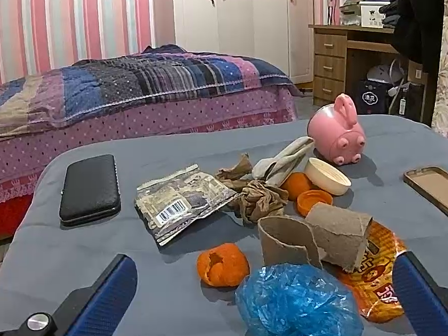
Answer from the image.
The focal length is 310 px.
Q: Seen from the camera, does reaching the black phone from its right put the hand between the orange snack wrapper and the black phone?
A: Yes.
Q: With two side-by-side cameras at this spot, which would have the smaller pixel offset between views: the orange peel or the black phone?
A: The black phone.
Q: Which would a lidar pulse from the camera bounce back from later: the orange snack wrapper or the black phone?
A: The black phone.
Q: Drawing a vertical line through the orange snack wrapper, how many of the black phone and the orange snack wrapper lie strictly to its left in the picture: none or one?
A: One.
